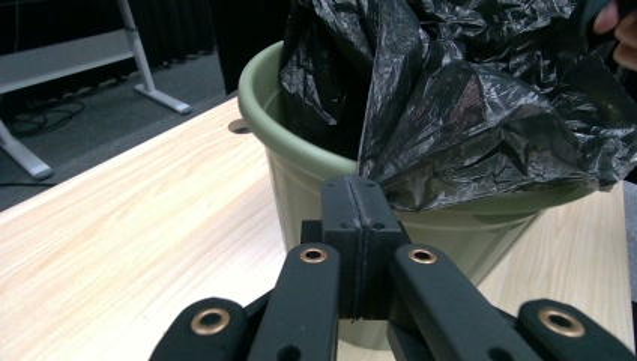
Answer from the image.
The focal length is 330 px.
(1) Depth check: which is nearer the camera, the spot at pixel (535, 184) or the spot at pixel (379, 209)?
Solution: the spot at pixel (379, 209)
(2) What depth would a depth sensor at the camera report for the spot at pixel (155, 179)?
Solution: 421mm
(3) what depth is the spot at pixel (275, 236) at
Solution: 356mm
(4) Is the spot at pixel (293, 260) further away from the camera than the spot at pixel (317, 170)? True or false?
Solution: false
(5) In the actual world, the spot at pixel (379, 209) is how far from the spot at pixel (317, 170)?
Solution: 49mm
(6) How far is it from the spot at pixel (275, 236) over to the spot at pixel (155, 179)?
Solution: 188mm
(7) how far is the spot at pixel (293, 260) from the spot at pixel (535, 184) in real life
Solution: 115mm
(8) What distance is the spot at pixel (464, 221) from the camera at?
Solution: 143mm
